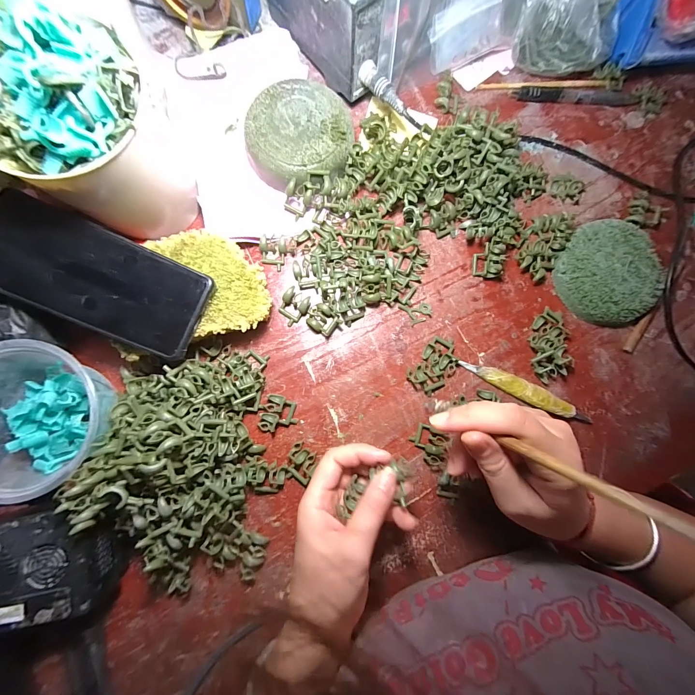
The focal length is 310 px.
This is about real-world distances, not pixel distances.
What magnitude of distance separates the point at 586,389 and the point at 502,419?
0.693 feet

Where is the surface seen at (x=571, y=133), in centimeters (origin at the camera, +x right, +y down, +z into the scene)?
(25.3, -24.2, 35.5)

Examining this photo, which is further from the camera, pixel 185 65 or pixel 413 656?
pixel 185 65

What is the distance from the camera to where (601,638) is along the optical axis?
188 millimetres

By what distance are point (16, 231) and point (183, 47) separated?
264 mm

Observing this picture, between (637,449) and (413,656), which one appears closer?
(413,656)

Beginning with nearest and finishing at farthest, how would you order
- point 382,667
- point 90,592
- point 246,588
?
point 382,667 < point 90,592 < point 246,588

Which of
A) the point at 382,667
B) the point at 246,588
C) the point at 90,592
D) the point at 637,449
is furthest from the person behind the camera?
the point at 637,449

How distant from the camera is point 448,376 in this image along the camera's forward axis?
0.32 meters

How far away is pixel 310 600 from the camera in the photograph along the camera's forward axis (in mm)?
214

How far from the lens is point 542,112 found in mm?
354

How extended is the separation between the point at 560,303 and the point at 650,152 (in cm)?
21.9

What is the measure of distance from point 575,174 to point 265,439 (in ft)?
1.44

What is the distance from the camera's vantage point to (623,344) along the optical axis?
13.13 inches

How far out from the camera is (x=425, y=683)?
0.624ft

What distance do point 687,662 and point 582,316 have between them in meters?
0.26

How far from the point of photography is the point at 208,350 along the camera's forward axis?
294 millimetres

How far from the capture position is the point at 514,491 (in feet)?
0.65

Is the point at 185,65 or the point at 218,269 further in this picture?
the point at 185,65

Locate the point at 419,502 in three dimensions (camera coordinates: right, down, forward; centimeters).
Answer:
(6.9, 14.9, 30.1)

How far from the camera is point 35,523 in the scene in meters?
0.24

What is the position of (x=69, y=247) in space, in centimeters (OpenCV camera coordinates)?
(-21.6, -7.7, 24.4)

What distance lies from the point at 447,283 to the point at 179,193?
274 mm
